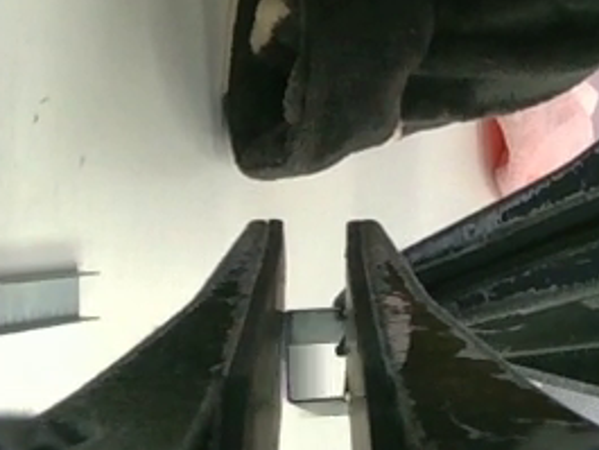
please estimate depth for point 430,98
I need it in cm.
31.0 cm

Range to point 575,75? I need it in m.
0.314 m

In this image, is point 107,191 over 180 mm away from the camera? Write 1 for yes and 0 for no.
1

